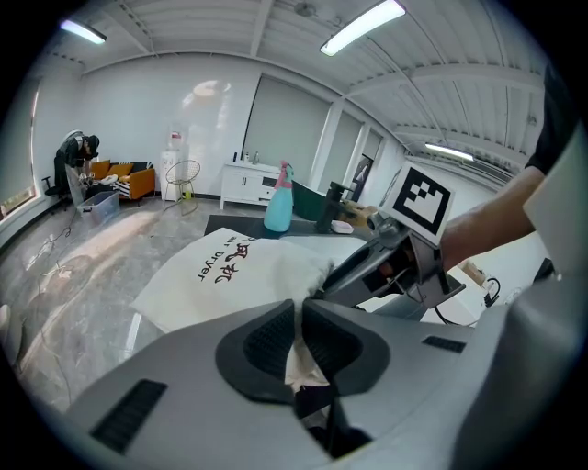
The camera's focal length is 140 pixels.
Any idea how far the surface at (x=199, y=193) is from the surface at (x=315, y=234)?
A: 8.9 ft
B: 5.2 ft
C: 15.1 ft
A: 8.9 ft

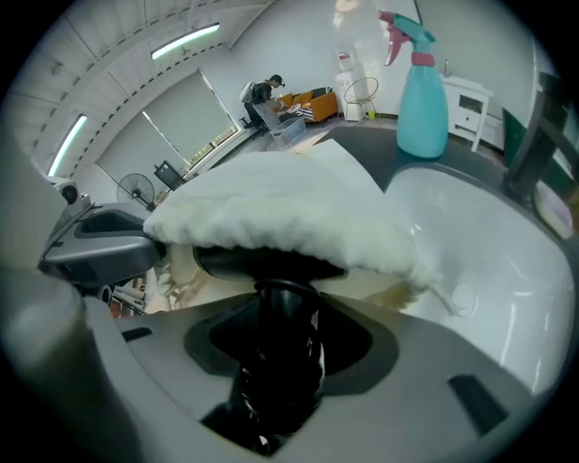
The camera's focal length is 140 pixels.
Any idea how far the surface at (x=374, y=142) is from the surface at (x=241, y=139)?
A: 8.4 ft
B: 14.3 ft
B: 14.3 ft

